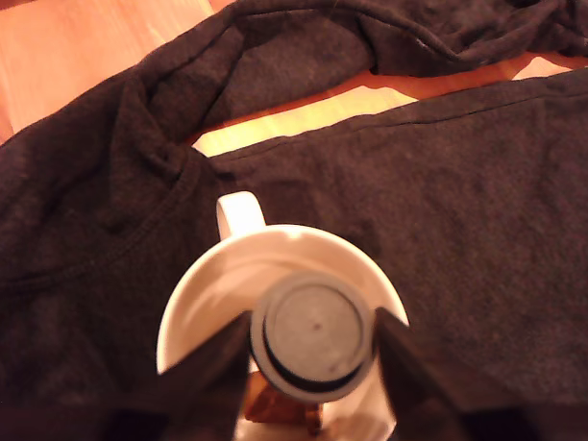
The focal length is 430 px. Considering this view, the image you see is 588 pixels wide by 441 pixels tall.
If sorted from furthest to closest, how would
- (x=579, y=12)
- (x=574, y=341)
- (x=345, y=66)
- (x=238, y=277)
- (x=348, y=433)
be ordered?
(x=579, y=12)
(x=345, y=66)
(x=574, y=341)
(x=238, y=277)
(x=348, y=433)

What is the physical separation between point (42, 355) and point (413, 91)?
0.264 m

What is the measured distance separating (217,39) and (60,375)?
0.624 ft

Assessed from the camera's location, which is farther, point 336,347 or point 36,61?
point 36,61

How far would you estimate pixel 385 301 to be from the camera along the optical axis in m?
0.150

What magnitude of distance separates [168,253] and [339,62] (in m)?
0.162

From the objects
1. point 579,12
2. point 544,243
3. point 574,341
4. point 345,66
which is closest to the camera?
point 574,341

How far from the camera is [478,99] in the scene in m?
0.293

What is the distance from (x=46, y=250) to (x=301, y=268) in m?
0.122

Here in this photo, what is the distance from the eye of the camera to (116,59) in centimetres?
27.2

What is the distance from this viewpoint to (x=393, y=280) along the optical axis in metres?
0.234

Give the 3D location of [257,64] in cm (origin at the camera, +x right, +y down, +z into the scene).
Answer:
(-2.2, -9.7, 27.2)

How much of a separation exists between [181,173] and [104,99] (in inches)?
2.13

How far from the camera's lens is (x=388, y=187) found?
256 mm

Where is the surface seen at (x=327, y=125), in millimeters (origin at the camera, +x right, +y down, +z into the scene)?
(21, -61, 277)

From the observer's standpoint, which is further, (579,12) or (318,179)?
(579,12)

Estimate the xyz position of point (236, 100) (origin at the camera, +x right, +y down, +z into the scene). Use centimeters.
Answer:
(-3.4, -7.2, 26.2)

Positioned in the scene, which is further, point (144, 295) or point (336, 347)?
point (144, 295)

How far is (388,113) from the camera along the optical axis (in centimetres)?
27.9

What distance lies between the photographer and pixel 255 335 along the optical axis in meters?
0.109

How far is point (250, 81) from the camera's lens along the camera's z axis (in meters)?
0.267

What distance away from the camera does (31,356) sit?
181 mm

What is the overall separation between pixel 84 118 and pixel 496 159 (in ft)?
0.786
